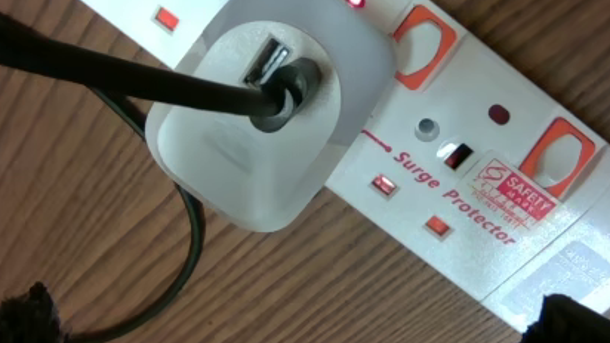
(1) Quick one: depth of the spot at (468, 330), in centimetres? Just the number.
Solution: 20.0
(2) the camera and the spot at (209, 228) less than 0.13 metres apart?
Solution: no
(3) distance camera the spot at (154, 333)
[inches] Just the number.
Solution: 9.1
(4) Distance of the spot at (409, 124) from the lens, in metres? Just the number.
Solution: 0.145
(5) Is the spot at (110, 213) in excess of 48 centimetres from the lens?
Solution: no
